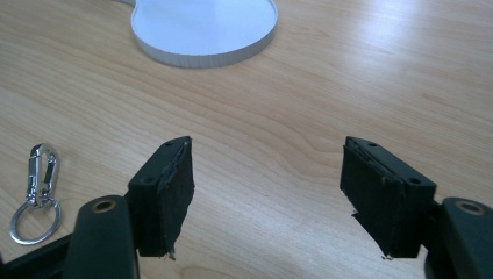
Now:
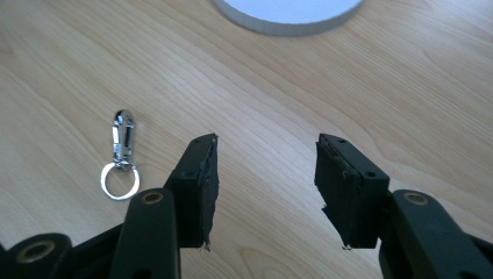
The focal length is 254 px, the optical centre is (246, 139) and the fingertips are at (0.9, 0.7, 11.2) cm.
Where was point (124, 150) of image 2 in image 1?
[43, 187]
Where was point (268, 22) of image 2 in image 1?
[191, 56]
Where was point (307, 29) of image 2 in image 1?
[227, 58]
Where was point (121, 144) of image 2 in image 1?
[39, 179]
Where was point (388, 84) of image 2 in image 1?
[306, 90]
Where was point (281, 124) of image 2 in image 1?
[214, 138]
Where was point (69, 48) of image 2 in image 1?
out of view
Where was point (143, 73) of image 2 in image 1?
[71, 114]
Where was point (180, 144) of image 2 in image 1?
[111, 173]
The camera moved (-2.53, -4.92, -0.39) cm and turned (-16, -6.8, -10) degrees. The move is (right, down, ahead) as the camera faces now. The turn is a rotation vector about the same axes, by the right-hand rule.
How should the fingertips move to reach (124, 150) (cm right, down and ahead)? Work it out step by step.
In image 1: (43, 187)
Lens distortion: small
With the camera's turn undone = (43, 187) rotated by (16, 6.8, 10) degrees = (89, 84)
Disparity in y = 84 − 150 = -66 px
Pixels from centre = 84 − 139 = -55 px
Depth = (focal length × move down − pixels from centre × move ahead) / disparity = (254 × (-4.92) − (-55) × (-0.39)) / (-66) = (-1249.68 − 21.45) / (-66) = -1271.13 / (-66) = 19.3 cm
Right of the camera = (x − centre x) × depth / focal length = (124 − 246) × 19.3 / 254 = -9.3 cm
Down from the camera = (y − centre y) × depth / focal length = (150 − 139) × 19.3 / 254 = 0.8 cm
From the fingertips = (right, down, depth) − fingertips = (-9.3, 0.8, 19.3) − (0.9, 0.7, 11.2) = (-10.2, 0.1, 8.1) cm
Between the fingers? no
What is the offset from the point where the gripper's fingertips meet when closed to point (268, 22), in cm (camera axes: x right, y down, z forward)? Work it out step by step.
In image 1: (191, 56)
Lens distortion: small
With the camera's turn undone = (191, 56) rotated by (16, 6.8, 10) degrees = (240, -38)
Disparity in y = -38 − 22 = -60 px
Pixels from centre = -38 − 139 = -177 px
Depth = (focal length × move down − pixels from centre × move ahead) / disparity = (254 × (-4.92) − (-177) × (-0.39)) / (-60) = (-1249.68 − 69.03) / (-60) = -1318.71 / (-60) = 22.0 cm
Right of the camera = (x − centre x) × depth / focal length = (268 − 246) × 22.0 / 254 = 1.9 cm
Down from the camera = (y − centre y) × depth / focal length = (22 − 139) × 22.0 / 254 = -10.1 cm
From the fingertips = (right, down, depth) − fingertips = (1.9, -10.1, 22.0) − (0.9, 0.7, 11.2) = (1.0, -10.8, 10.8) cm
Between the fingers? no
